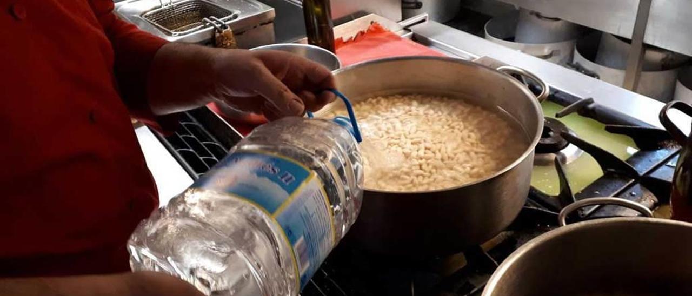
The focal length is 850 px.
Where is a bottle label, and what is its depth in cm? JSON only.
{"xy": [281, 201], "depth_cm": 108.6}
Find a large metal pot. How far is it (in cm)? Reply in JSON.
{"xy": [452, 204], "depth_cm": 126.6}
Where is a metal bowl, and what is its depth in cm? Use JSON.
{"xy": [306, 53], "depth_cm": 202.2}
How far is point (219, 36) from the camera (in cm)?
209.5
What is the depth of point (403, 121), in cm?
170.4
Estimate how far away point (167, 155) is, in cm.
179.7
